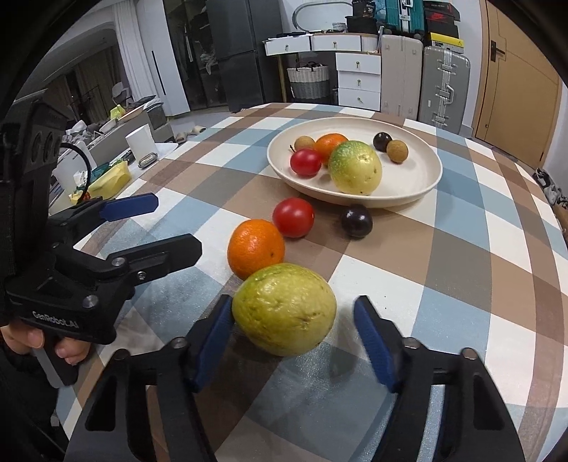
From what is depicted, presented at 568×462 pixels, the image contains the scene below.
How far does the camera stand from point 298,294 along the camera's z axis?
9.3cm

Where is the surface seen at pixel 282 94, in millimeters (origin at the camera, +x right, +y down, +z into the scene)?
(-120, -1501, 1783)

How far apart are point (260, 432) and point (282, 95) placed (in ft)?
7.653

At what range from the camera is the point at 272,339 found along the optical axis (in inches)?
3.54

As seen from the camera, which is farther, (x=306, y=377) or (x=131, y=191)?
(x=131, y=191)

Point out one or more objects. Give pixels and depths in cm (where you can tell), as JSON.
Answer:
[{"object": "checked tablecloth", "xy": [462, 255], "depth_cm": 14.3}, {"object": "yellow-green fruit", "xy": [284, 314], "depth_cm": 8.9}, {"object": "cream bowl", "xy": [419, 184]}]

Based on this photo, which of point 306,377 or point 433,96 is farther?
point 433,96

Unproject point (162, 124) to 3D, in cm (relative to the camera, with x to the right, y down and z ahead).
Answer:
(-104.7, -96.8, 129.6)

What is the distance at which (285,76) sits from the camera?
1.589m

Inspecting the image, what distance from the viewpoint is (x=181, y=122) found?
223.3 centimetres

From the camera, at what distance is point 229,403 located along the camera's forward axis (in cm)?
10.0

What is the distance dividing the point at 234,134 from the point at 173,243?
0.311 meters

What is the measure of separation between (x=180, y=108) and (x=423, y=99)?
2938mm

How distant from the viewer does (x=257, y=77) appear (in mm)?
1520

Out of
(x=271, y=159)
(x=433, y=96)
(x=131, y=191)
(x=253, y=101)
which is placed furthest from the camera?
(x=253, y=101)

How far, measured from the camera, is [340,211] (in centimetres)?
19.0

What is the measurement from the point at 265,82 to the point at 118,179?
1.735m

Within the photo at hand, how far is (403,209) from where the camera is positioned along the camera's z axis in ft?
0.601
